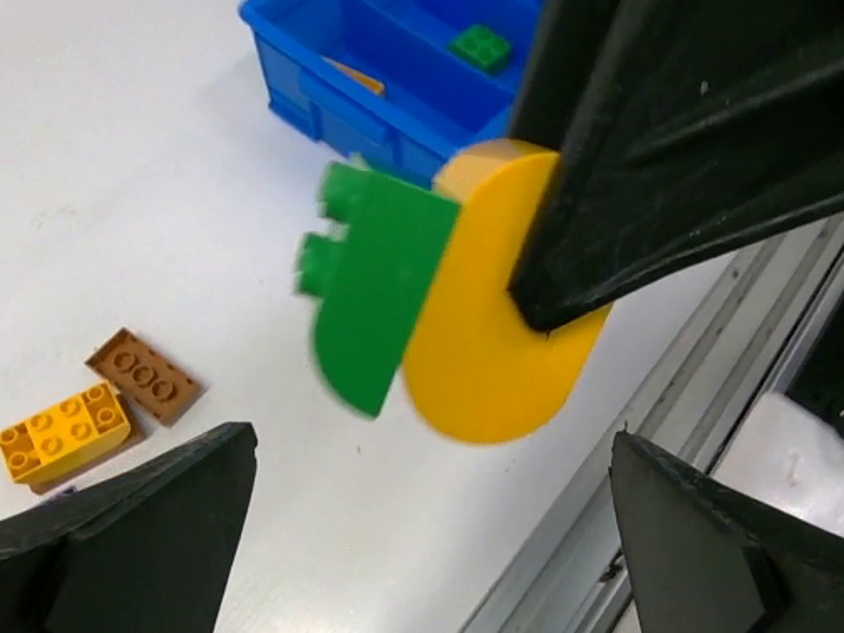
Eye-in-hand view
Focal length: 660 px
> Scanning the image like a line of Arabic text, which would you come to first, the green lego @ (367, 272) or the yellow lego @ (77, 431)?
the green lego
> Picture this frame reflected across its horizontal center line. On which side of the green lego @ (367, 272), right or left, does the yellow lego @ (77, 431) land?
left
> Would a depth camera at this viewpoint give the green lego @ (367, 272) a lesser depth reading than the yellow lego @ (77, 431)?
yes
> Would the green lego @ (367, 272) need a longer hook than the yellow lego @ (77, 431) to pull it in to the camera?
no
